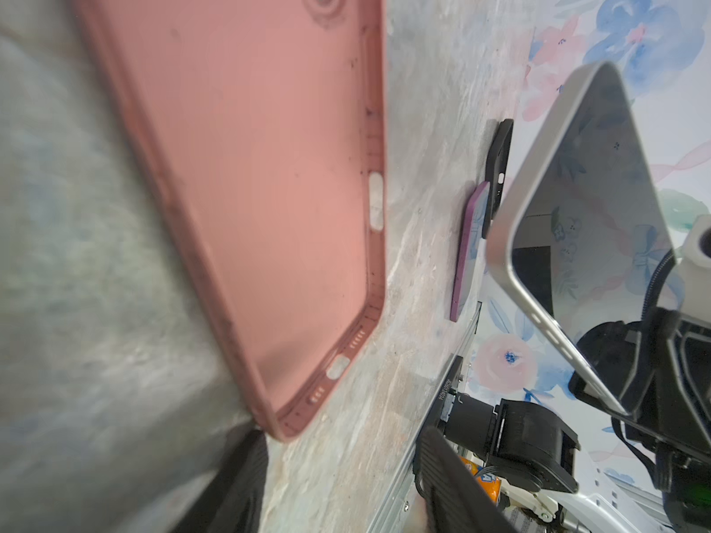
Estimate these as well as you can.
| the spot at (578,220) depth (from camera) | 9.8cm. |
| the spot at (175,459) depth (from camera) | 6.8cm. |
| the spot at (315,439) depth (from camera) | 12.7cm. |
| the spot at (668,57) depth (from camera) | 46.5cm. |
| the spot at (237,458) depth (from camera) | 7.7cm. |
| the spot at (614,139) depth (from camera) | 10.1cm. |
